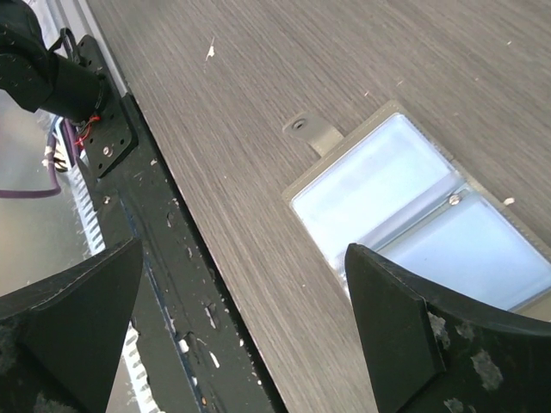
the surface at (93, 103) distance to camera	400 mm.
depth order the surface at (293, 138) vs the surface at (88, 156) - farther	The surface at (88, 156).
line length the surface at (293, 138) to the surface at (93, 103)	249 mm.
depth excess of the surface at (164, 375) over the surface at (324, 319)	54 mm.
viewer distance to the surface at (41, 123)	488 mm.
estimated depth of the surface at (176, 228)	336 mm.
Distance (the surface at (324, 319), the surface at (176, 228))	158 mm.
